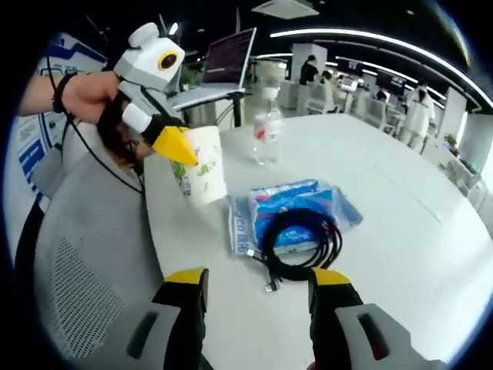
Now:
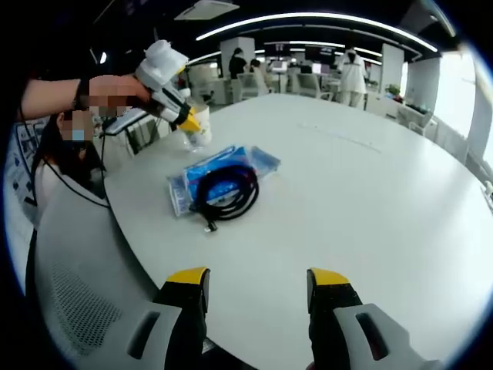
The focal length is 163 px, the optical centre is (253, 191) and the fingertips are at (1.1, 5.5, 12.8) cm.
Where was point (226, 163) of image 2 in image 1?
[305, 204]
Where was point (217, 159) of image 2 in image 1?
[296, 195]
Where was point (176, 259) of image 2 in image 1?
[227, 315]
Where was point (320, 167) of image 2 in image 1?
[394, 233]
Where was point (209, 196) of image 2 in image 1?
[277, 242]
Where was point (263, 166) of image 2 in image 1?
[344, 219]
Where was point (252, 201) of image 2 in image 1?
[327, 261]
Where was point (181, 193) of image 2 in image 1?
[243, 225]
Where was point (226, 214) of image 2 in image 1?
[297, 274]
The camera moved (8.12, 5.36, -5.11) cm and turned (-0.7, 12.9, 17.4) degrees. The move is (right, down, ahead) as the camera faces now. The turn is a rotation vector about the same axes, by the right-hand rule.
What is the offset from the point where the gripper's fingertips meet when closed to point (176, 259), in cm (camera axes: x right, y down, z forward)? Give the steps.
In image 1: (227, 315)
Lens distortion: too large to triangulate
Depth by eye ≈ 20.0 cm
Right of the camera ≈ -11.0 cm
Down from the camera ≈ 9.7 cm
From the fingertips = (right, down, depth) − fingertips = (-11.0, 9.7, 20.0) − (1.1, 5.5, 12.8) = (-12.1, 4.2, 7.2) cm
Between the fingers? no
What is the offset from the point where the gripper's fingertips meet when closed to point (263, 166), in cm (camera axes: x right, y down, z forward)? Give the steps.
In image 1: (344, 219)
Lens distortion: too large to triangulate
Depth by eye ≈ 31.3 cm
Right of the camera ≈ 1.8 cm
Down from the camera ≈ -4.9 cm
From the fingertips = (right, down, depth) − fingertips = (1.8, -4.9, 31.3) − (1.1, 5.5, 12.8) = (0.7, -10.4, 18.5) cm
Between the fingers? no
